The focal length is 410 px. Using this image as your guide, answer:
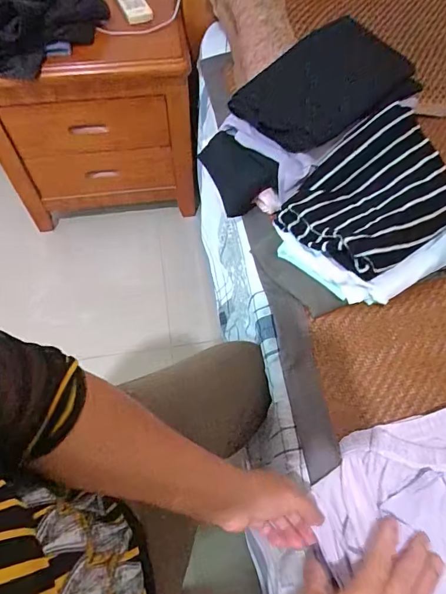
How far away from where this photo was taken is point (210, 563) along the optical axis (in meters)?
0.855

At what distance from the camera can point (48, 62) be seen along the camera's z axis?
825 mm

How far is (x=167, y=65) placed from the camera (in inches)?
33.07

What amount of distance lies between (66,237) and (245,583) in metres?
1.048

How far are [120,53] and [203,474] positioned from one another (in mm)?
807

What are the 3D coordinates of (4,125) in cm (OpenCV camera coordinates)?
(-49.2, -38.6, 93.0)

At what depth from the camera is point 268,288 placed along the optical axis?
610 millimetres

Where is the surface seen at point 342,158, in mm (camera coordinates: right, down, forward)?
(166, -192, 574)

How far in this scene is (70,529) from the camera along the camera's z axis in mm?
289

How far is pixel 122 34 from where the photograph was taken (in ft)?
2.792

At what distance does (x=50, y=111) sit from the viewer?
35.45 inches

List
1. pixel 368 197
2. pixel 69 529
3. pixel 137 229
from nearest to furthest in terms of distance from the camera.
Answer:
pixel 69 529
pixel 368 197
pixel 137 229

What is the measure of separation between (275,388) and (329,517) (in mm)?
168

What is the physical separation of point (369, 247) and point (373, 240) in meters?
0.014

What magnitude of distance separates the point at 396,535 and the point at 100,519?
275 mm

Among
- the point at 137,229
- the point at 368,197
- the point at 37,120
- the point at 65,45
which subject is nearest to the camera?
the point at 368,197

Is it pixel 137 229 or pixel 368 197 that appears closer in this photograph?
pixel 368 197

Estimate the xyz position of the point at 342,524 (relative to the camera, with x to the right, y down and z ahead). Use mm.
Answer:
(126, 240, 436)

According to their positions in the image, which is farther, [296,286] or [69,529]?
[296,286]

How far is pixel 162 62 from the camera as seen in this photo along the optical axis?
832 millimetres

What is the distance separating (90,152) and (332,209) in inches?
27.51

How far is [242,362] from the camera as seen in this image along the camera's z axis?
636 millimetres

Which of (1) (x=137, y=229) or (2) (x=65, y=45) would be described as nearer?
(2) (x=65, y=45)
